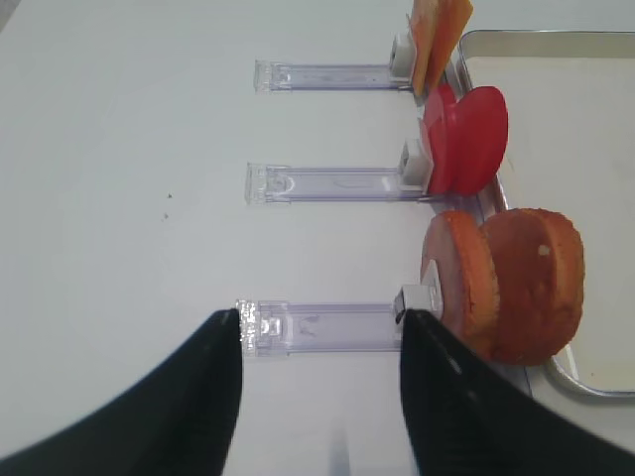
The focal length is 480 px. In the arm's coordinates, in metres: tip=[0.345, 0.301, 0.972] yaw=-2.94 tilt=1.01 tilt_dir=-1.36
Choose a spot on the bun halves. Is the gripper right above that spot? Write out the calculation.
Bun halves: pixel (506, 283)
Where the gripper would land: (325, 470)
Error right in the picture ≈ 0.109 m
Error up in the picture ≈ 0.089 m
Picture right, in the arm's axes = (cos(yaw), sin(yaw)) = (cos(-2.94), sin(-2.94)) = (-0.980, -0.200)
Picture up, in the arm's axes = (-sin(yaw), cos(yaw)) = (0.200, -0.980)
Move = error right × picture right + error up × picture up = 0.109 × (-0.980, -0.200) + 0.089 × (0.200, -0.980) = (-0.089, -0.109) m
Target = tip + move = (0.345, 0.301) + (-0.089, -0.109) = (0.256, 0.192) m
Distance to move = √((-0.089)² + (-0.109)²) = 0.141 m
Lined up (within 0.02 m)? 0.141 ≥ 0.02, so no
